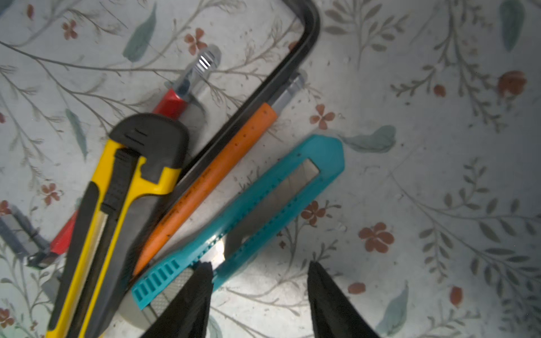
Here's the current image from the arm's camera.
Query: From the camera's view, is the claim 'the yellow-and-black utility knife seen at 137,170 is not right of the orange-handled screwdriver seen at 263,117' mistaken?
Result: no
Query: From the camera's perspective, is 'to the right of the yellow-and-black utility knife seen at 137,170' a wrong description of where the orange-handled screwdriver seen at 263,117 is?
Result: no
